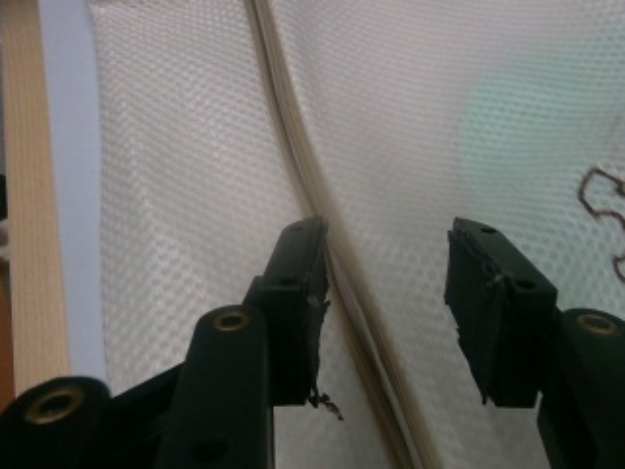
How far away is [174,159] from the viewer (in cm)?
17.1

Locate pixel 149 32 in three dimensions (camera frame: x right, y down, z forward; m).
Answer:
(-0.073, -0.091, 0.197)

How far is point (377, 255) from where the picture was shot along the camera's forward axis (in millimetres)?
146

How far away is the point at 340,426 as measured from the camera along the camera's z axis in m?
0.130

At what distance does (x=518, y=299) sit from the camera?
66 millimetres

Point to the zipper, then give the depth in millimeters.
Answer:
(291,147), 170 millimeters

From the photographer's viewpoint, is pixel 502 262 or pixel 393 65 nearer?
pixel 502 262

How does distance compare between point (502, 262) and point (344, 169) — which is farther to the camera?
point (344, 169)

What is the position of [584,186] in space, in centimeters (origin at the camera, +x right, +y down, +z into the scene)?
(9.6, -1.7, 14.2)

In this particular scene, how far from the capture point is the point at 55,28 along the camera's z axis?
204 mm

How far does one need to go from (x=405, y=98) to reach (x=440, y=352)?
0.364 feet

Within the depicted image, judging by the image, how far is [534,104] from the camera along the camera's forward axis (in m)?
0.170

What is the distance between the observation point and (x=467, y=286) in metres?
0.088

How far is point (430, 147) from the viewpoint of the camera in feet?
0.558

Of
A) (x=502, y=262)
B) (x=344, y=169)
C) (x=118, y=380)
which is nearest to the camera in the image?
(x=502, y=262)

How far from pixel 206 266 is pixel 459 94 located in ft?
0.418

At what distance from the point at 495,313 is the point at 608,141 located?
124 millimetres

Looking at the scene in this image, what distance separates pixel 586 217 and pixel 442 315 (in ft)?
0.201
